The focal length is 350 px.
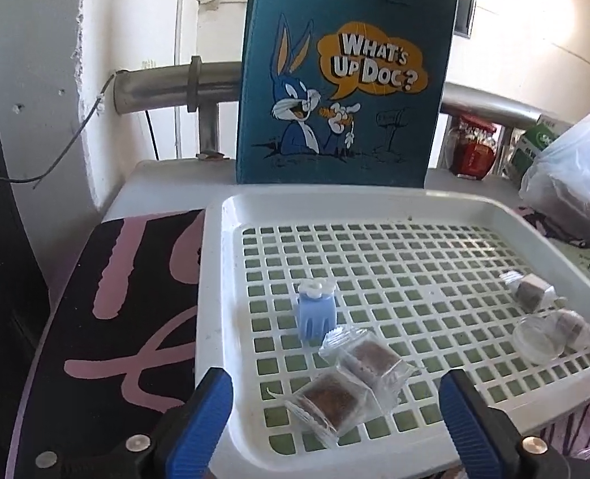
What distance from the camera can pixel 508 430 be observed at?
65 mm

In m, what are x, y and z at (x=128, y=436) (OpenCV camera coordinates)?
(-0.090, 0.097, 0.144)

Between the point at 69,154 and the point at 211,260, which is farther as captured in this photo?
the point at 69,154

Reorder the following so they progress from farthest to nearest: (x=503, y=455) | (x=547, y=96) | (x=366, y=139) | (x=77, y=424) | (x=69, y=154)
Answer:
(x=547, y=96) > (x=366, y=139) > (x=69, y=154) > (x=77, y=424) > (x=503, y=455)

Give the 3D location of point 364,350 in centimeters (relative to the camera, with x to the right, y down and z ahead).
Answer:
(3.5, 5.7, 16.9)

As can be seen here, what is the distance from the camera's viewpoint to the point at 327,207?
1.047 feet

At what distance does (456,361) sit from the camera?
0.19 m

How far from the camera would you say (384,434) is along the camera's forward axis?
0.478ft

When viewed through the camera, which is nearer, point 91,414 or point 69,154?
point 91,414

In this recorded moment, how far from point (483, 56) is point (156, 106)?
5.660ft

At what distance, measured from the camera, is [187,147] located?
3.338 ft

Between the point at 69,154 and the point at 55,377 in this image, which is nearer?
the point at 55,377

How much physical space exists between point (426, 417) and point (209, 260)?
0.521 feet

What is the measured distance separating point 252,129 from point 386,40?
0.20 meters

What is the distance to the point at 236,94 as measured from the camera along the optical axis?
0.45 metres

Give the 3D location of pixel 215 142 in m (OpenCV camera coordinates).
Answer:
(-0.119, -0.145, 0.494)

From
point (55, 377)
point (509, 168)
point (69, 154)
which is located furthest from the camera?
point (509, 168)

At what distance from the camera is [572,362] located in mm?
180

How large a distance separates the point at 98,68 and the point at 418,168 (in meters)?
0.44

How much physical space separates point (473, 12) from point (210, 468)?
188.2 centimetres

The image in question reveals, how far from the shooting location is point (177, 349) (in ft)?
0.65

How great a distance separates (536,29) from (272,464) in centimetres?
227.8

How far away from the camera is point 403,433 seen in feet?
0.48
